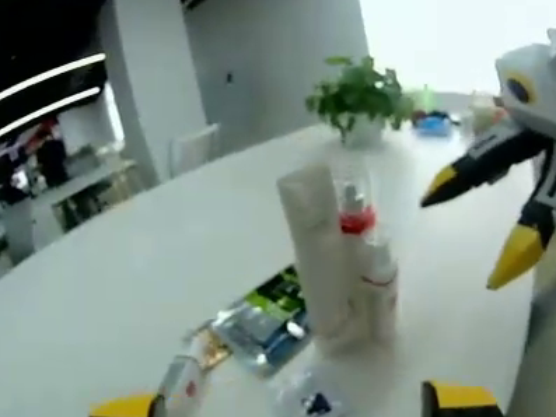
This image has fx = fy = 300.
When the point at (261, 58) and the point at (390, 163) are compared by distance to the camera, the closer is the point at (390, 163).
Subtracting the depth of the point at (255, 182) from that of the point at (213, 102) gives 276.6 cm.
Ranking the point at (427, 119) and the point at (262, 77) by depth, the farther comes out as the point at (262, 77).
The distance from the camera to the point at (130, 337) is 34.6 cm.
